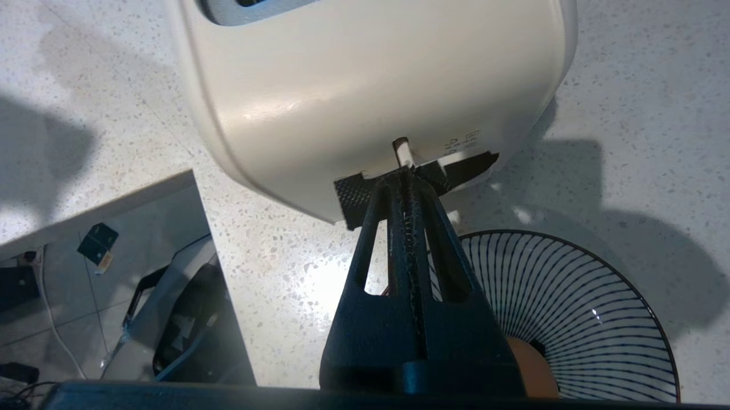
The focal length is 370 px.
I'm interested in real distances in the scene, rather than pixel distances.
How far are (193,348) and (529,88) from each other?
102.0cm

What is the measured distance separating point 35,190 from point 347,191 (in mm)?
321

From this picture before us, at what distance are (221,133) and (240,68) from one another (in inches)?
0.81

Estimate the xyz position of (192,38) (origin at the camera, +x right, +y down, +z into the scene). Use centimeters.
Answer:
(-5.4, -5.2, 11.3)

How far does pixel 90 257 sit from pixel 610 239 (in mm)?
1538

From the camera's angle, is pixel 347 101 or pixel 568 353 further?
pixel 568 353

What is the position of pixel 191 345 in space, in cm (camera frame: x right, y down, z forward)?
(-45.0, 36.2, 93.9)

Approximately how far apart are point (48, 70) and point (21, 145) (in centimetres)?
6.7

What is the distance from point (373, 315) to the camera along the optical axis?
0.081 metres

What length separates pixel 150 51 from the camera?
11.80 inches

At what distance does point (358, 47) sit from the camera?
0.345 ft

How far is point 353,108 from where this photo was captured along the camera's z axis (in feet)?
0.358

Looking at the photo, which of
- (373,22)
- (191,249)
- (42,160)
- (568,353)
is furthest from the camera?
(191,249)

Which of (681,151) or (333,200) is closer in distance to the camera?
(333,200)

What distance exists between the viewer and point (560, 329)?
23.4cm

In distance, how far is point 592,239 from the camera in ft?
0.815

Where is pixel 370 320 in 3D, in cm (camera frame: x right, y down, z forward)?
(0.1, 2.5, 8.0)

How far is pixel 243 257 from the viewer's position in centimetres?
28.0

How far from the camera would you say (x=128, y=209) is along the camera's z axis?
1.088 ft

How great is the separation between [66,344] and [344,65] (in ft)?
5.286

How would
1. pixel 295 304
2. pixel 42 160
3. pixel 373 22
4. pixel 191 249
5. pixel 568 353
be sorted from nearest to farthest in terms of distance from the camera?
1. pixel 373 22
2. pixel 568 353
3. pixel 295 304
4. pixel 42 160
5. pixel 191 249

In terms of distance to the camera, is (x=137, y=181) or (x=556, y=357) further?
(x=137, y=181)

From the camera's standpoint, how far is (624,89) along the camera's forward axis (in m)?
0.254
